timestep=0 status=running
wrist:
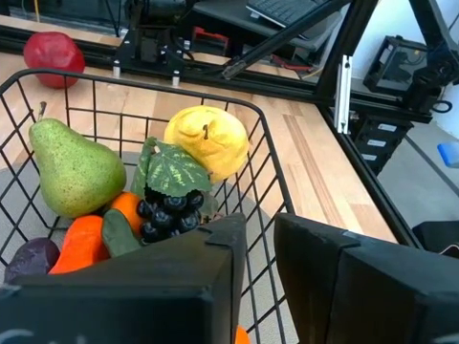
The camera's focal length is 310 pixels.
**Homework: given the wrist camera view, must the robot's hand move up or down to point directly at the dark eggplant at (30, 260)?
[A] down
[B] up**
A

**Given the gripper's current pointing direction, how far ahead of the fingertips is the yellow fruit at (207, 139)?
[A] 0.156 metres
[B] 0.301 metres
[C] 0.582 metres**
A

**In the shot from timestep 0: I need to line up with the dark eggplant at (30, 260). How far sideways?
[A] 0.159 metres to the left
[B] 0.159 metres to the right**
A

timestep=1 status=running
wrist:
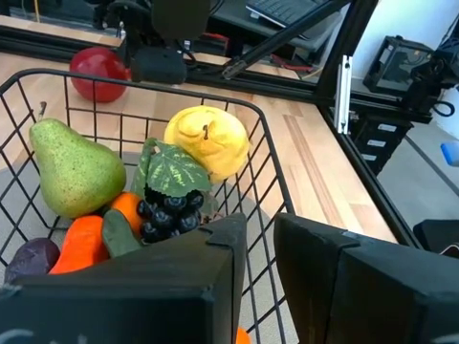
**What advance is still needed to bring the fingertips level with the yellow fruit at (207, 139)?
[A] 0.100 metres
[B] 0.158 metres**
B

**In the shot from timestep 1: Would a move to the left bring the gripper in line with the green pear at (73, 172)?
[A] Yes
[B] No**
A

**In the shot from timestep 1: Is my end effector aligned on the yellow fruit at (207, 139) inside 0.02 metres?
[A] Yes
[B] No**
B

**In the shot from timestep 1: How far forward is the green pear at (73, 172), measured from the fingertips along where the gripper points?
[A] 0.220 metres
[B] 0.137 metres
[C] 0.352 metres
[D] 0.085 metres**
B

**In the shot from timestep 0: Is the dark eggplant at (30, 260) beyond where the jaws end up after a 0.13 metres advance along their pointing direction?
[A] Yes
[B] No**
B

